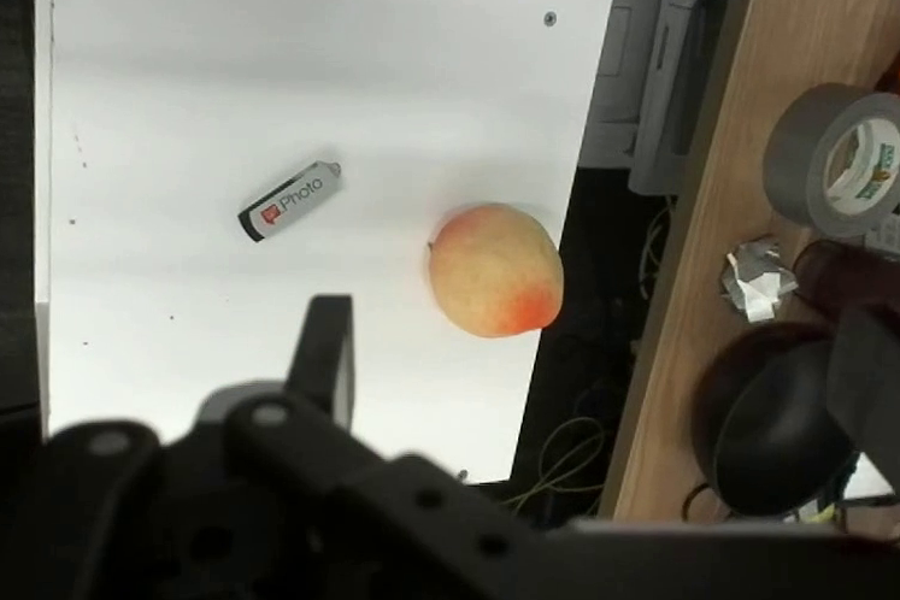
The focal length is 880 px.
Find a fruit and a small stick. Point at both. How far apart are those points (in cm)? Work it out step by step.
Fruit: pixel (496, 271), depth ≈ 46.7 cm
Small stick: pixel (290, 199), depth ≈ 46.3 cm
Offset in the image plane ≈ 11.5 cm
Depth offset = 46.7 - 46.3 = 0.4 cm
Straight-line distance = sqrt(offset in the image plane^2 + depth offset^2) = sqrt(11.5^2 + 0.4^2) = 11.5 cm
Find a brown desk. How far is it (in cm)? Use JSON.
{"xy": [776, 17], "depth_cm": 65.4}
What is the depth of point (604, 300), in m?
1.609
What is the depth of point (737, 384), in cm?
72.9
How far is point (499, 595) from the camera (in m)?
0.076
